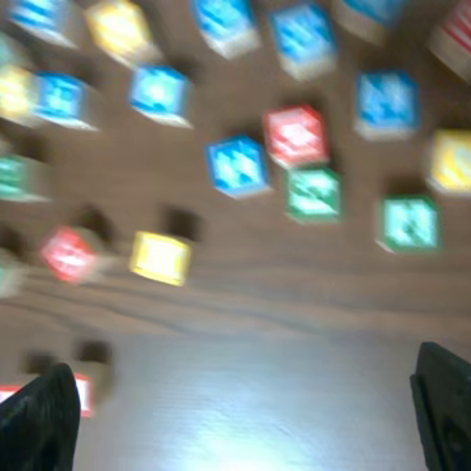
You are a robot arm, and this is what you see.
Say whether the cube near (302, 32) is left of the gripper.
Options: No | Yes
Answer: No
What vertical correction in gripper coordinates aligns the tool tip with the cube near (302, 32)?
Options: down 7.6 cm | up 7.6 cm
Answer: up 7.6 cm
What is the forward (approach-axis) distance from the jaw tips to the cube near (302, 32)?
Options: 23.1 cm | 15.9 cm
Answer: 23.1 cm
